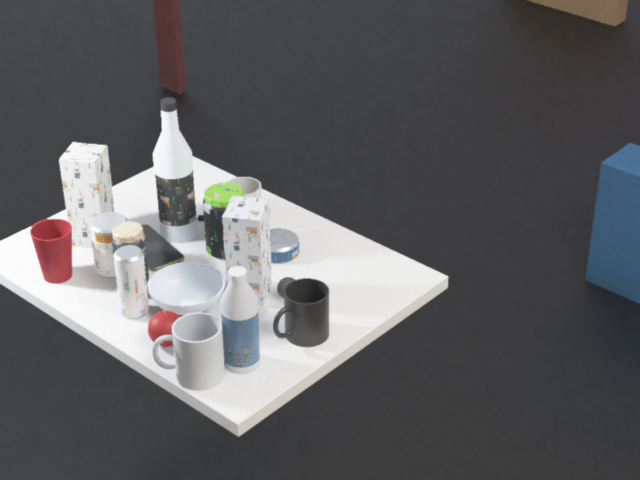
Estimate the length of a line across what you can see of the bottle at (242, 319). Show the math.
Real span ≈ 6.3 cm
Edges: (221, 321), (258, 319)
Span in the image = √((258 − 221)² + (321 − 319)²) = 37 px
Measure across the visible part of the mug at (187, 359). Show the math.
Real span ≈ 12.6 cm
Edges: (185, 315), (190, 389)
Span in the image = √((190 − 185)² + (389 − 315)²) = 74 px
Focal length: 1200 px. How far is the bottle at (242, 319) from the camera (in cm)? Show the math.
Depth = focal length × real span ÷ span in the image = 1200 × 6.3 ÷ 37 = 204.3 cm
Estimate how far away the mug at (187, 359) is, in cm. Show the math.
Depth = focal length × real span ÷ span in the image = 1200 × 12.6 ÷ 74 = 204.3 cm
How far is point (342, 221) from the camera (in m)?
3.835
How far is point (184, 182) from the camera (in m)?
2.372
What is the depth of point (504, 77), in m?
4.721
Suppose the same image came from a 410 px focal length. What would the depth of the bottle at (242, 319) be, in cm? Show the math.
Depth = focal length × real span ÷ span in the image = 410 × 6.3 ÷ 37 = 69.8 cm
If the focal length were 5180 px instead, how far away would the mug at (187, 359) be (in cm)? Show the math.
Depth = focal length × real span ÷ span in the image = 5180 × 12.6 ÷ 74 = 882.0 cm
